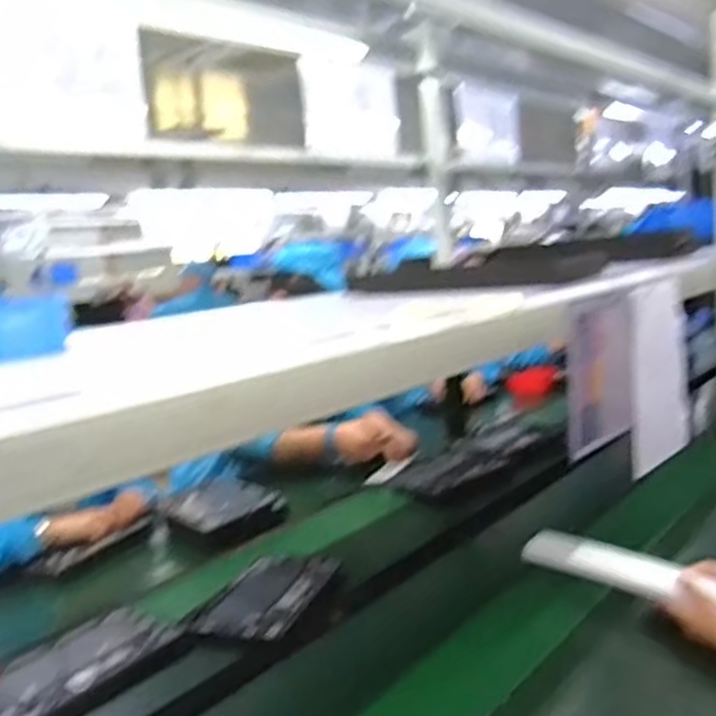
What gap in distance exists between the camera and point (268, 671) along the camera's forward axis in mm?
960

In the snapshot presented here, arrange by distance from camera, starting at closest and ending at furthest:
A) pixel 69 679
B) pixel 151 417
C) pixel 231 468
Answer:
pixel 151 417 → pixel 69 679 → pixel 231 468

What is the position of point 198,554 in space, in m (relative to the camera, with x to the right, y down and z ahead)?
(-0.350, 0.430, 1.557)

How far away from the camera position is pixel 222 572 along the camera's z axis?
4.115ft

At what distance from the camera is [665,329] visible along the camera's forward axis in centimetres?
114.1

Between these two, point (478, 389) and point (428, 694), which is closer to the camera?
point (428, 694)

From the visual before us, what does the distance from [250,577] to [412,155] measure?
111.4 centimetres

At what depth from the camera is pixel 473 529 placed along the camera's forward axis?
1.348 meters

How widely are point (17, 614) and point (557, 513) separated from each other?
1.053 m

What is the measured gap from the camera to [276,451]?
5.848 ft

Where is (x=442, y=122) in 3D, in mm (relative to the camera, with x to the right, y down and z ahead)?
(228, -634, 1916)

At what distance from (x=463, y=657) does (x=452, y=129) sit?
1.476 metres

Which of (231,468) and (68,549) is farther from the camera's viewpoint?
(231,468)

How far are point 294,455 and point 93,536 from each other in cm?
52.7

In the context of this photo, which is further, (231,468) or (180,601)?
(231,468)

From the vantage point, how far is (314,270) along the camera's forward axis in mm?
1945

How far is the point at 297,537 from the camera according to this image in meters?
1.380

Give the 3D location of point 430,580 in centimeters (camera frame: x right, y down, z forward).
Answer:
(11.9, 36.3, 116.0)

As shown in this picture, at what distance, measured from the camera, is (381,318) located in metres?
1.416

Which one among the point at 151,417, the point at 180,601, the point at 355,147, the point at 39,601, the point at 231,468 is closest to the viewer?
the point at 151,417

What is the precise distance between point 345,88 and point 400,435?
0.844 meters

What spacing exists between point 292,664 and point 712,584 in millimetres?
569

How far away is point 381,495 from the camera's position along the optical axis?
1.584 meters
